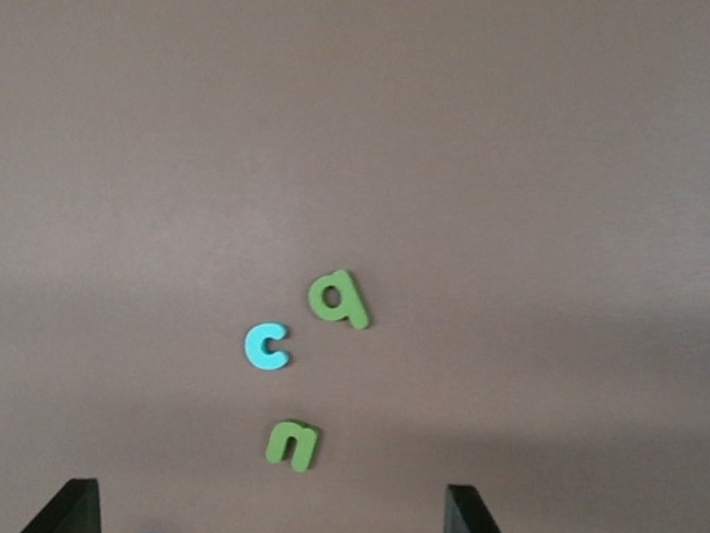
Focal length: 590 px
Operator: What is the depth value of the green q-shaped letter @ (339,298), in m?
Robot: 0.312 m
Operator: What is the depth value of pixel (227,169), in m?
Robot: 0.320 m
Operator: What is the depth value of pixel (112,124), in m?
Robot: 0.328 m
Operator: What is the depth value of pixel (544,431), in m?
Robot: 0.299 m
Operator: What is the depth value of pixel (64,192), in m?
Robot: 0.330 m
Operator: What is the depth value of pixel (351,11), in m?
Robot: 0.316 m
